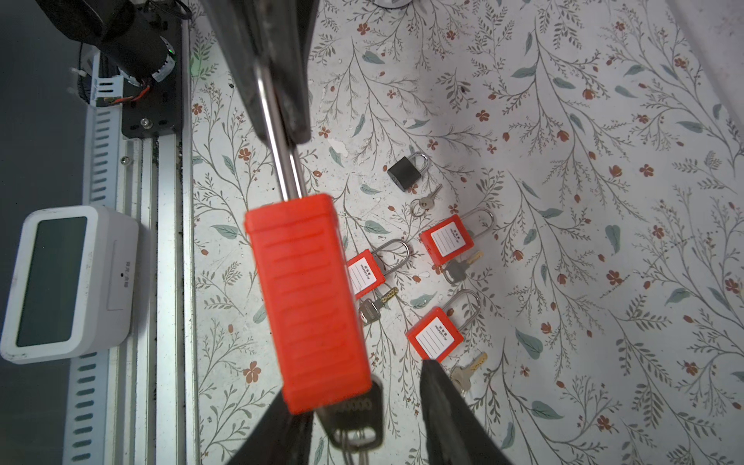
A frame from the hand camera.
Which is farther from the robot gripper's fingertips: the key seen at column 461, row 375, or the red padlock seen at column 435, row 336? key
For reaching the key, does the small black padlock seen at column 404, row 173 go up or down in the picture? down
Hey, the gripper's getting a bit close to the small black padlock seen at column 404, row 173 — which way should it scoot sideways to line up? right
